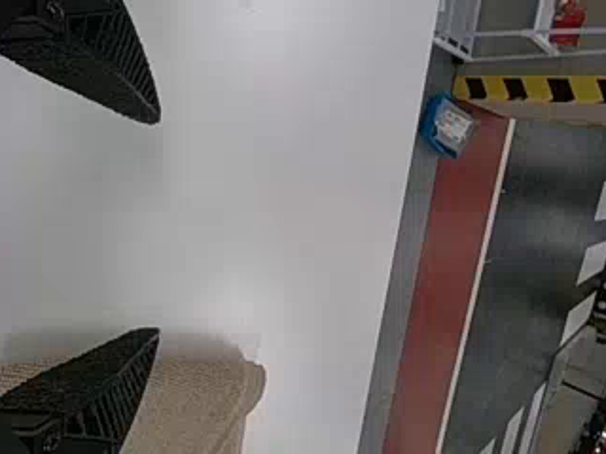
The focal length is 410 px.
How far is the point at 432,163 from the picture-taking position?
6.808 ft

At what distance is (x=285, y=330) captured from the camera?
38.1 centimetres

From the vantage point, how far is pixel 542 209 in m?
3.579

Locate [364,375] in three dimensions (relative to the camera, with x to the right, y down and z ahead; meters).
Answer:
(0.075, 0.181, 0.496)

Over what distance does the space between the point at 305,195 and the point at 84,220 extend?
17.5 centimetres

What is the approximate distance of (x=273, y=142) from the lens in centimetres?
32.1

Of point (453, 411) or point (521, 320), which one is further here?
point (521, 320)

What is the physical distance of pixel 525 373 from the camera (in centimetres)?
445.2

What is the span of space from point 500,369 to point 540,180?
1783mm

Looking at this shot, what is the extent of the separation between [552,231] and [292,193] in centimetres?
442.1

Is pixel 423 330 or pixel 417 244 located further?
pixel 423 330

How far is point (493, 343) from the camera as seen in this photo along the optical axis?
3.430 meters

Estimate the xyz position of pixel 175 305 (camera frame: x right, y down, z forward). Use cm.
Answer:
(-9.0, 5.6, 29.6)

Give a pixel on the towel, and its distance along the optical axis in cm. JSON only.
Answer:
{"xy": [194, 401], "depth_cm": 30.3}

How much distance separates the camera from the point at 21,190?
0.714 feet

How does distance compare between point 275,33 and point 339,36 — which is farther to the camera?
point 339,36

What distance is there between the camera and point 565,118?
2.174m

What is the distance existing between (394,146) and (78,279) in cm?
31.6
